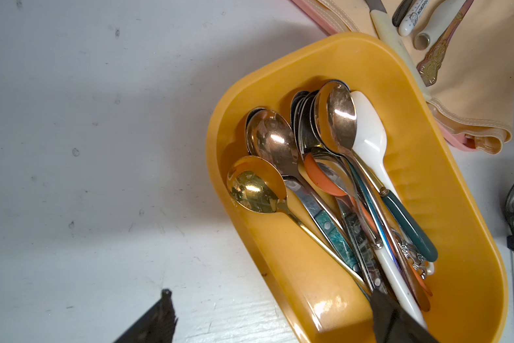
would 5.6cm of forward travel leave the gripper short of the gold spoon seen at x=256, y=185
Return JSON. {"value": true}
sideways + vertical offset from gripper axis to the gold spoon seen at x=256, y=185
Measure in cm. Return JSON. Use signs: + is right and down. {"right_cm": -1.2, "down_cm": -1.2}
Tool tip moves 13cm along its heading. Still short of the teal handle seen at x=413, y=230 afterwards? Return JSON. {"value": false}
